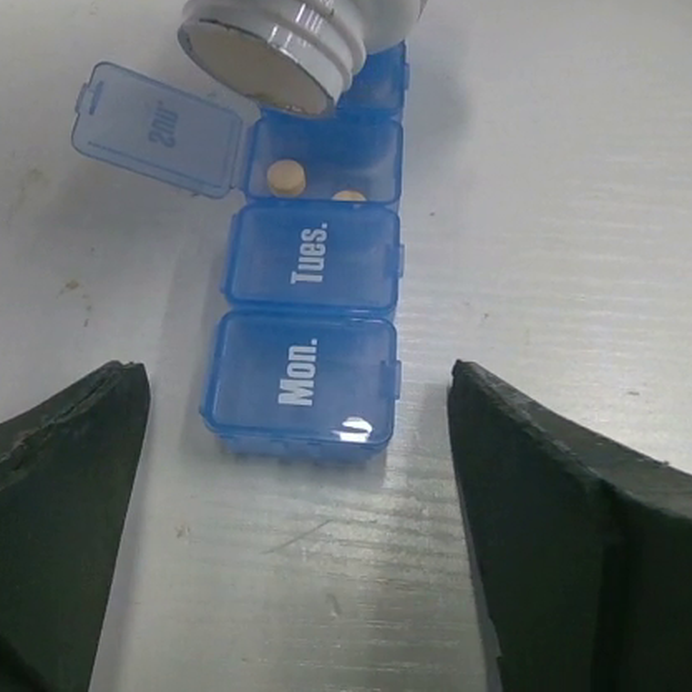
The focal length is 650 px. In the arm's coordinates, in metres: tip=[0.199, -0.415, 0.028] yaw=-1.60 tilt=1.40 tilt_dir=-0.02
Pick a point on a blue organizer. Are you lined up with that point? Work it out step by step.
Blue organizer: at (302, 384)
Spot straight below the gripper: (294, 379)
Offset right in the image: about 0.003 m
Offset up in the image: about -0.007 m
Image right, in the arm's axes = (cos(yaw), sin(yaw)) = (cos(-1.60), sin(-1.60)) = (-0.029, -1.000)
Image up, in the arm's axes = (-sin(yaw), cos(yaw)) = (1.000, -0.029)
Move = offset right * image right + offset up * image up = 0.003 * (-0.029, -1.000) + (-0.007) * (1.000, -0.029) = (-0.007, -0.003) m
New position = tip + move = (0.199, -0.415) + (-0.007, -0.003) = (0.192, -0.418) m
Length of the move = sqrt((-0.007)^2 + (-0.003)^2) = 0.008 m
Lined up (within 0.02 m)? 0.008 < 0.02, so yes
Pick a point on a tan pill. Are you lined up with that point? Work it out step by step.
Tan pill: at (287, 181)
Spot straight below the gripper: (294, 379)
Offset right in the image: about -0.002 m
Offset up in the image: about 0.055 m
Image right, in the arm's axes = (cos(yaw), sin(yaw)) = (cos(-1.60), sin(-1.60)) = (-0.029, -1.000)
Image up, in the arm's axes = (-sin(yaw), cos(yaw)) = (1.000, -0.029)
Move = offset right * image right + offset up * image up = -0.002 * (-0.029, -1.000) + 0.055 * (1.000, -0.029) = (0.055, 0.000) m
New position = tip + move = (0.199, -0.415) + (0.055, 0.000) = (0.254, -0.415) m
Length of the move = sqrt(0.055^2 + 0.000^2) = 0.055 m
Lined up (within 0.02 m)? 0.055 >= 0.02, so no
